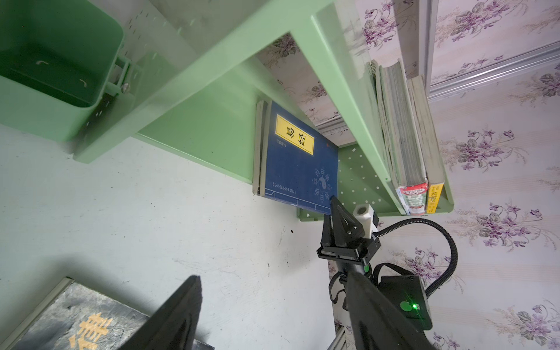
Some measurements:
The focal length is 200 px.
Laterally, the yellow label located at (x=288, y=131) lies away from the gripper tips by 0.7 inches to the right.
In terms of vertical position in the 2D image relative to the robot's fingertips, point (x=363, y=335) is further down.
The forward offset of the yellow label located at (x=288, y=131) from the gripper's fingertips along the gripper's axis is 9.2 inches.
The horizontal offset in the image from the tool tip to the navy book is 1.4 inches to the right.
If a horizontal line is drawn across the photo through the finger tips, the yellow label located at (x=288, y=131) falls above it.
